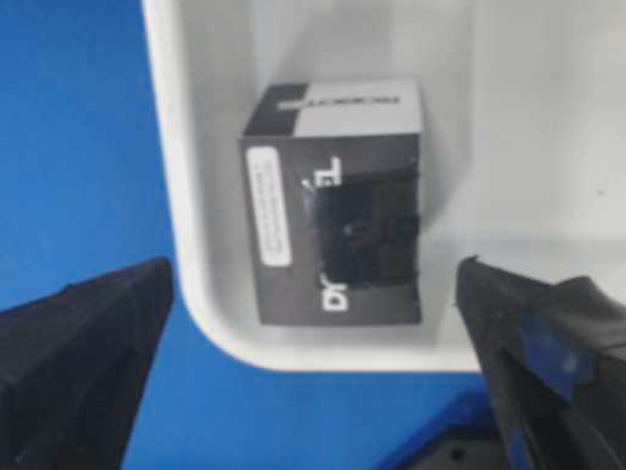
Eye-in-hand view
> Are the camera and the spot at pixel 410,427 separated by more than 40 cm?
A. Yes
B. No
B. No
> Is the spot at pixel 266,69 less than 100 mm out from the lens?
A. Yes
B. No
B. No
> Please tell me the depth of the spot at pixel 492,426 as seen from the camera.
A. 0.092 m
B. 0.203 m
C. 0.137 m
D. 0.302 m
D. 0.302 m
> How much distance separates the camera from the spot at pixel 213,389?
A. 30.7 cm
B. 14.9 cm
A. 30.7 cm
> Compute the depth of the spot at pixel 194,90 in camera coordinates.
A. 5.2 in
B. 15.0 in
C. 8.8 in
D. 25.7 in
C. 8.8 in
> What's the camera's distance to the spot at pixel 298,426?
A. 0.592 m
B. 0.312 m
B. 0.312 m
